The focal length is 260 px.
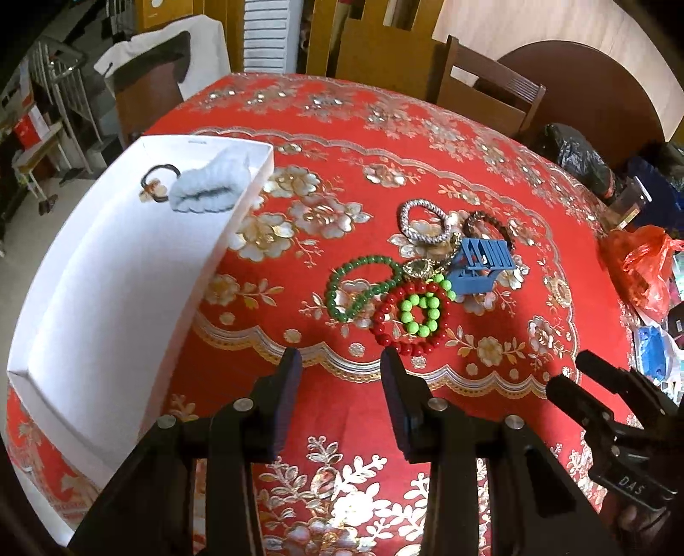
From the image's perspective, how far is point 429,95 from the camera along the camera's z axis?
697mm

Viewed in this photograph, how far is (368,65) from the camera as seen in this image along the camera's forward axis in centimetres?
67.0

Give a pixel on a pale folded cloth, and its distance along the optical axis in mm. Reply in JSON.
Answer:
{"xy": [209, 187], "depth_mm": 191}

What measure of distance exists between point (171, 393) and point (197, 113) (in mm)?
419

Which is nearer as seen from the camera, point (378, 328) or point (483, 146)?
point (378, 328)

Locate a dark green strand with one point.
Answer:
[359,285]

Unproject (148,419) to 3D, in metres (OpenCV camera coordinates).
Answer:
(-0.131, 0.089, 0.124)

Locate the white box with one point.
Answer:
[107,273]

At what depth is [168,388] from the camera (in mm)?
152

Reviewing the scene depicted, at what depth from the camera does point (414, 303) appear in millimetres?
208

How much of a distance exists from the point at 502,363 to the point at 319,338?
16.6 cm

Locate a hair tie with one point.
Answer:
(160, 182)

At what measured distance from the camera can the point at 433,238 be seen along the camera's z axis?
0.243m

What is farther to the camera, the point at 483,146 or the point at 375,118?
the point at 483,146

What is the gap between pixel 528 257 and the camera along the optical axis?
27.1 cm

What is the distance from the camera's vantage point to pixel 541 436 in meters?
0.171

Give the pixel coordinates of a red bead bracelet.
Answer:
(410, 318)

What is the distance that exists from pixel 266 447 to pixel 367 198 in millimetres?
248

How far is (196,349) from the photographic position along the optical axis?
0.170 m

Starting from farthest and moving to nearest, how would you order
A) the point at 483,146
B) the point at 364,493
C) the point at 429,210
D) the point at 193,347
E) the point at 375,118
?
the point at 483,146, the point at 375,118, the point at 429,210, the point at 193,347, the point at 364,493

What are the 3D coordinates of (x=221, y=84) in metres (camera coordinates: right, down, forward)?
(-0.254, -0.426, 0.385)

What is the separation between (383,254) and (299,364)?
0.146 metres

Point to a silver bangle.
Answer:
[423,222]
